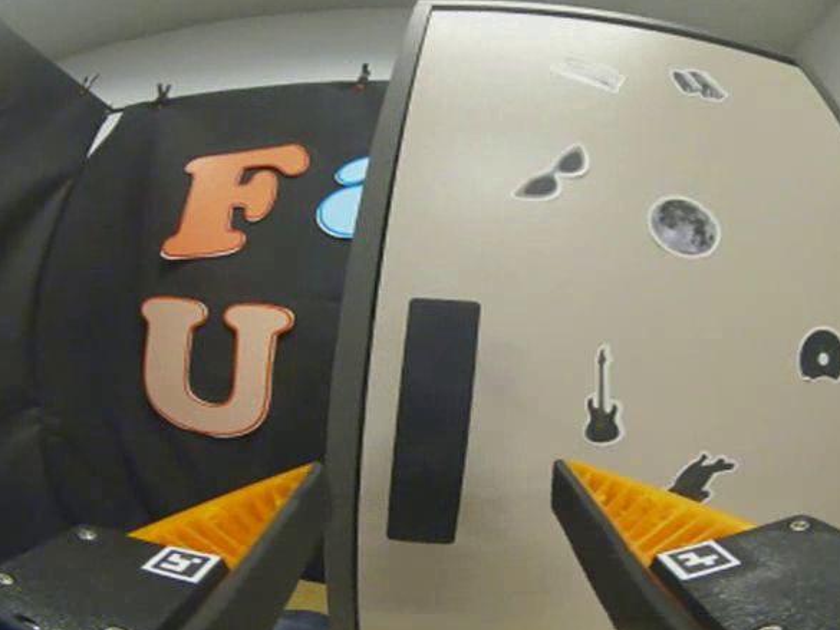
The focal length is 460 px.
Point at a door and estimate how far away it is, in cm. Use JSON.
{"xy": [665, 369], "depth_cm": 23.0}
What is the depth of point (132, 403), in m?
0.663
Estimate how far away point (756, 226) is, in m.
0.253
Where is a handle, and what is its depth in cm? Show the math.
Location: (434, 418)
Edges: (397, 417), (468, 424)
Size in the image = √((468 − 397)² + (424 − 417)²) = 71 px
Physical size ≈ 3.8 cm
Distance = focal length × physical size / size in the image = 460 × 3.8 / 71 = 24.6 cm
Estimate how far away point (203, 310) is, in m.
0.716
